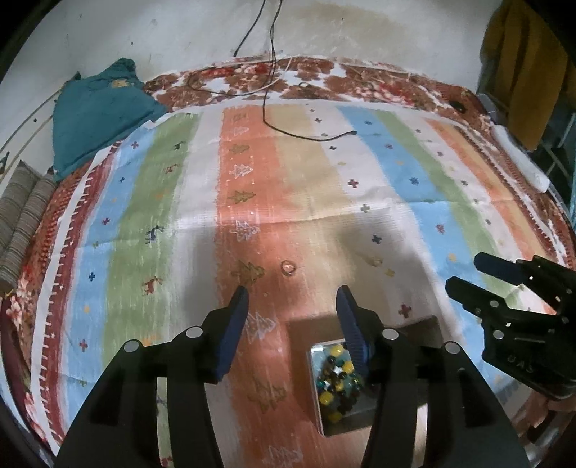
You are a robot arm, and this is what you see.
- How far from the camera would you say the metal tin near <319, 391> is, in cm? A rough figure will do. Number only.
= 18
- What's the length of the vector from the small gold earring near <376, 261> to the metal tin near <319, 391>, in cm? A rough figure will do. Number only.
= 19
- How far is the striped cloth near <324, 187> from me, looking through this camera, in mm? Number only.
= 360
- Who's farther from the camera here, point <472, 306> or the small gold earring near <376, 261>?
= small gold earring near <376, 261>
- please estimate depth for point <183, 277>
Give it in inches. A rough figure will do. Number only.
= 10
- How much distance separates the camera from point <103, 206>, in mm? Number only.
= 316
